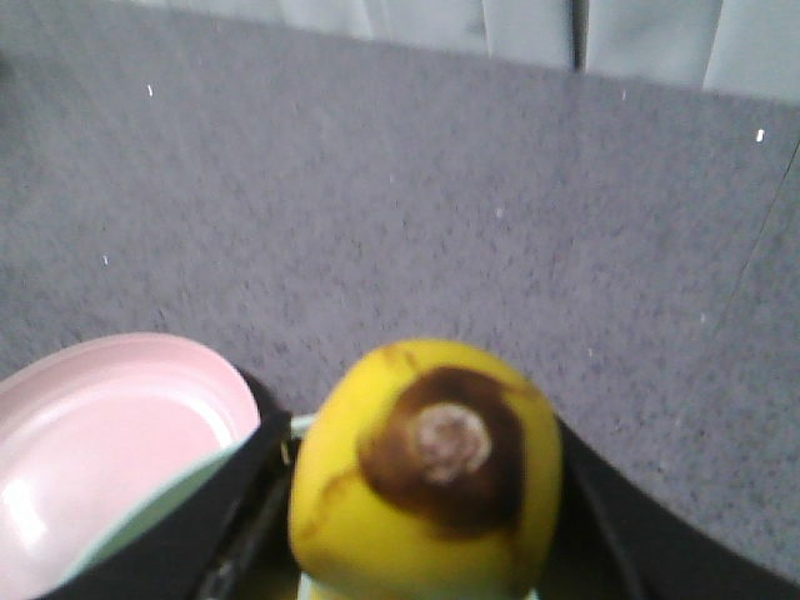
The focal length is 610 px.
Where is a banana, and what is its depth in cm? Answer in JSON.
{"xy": [426, 486], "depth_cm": 7.5}
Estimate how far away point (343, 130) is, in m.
0.540
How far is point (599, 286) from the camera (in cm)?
37.8
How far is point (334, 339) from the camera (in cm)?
38.0
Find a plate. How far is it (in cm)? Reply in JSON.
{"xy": [113, 415], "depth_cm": 36.3}
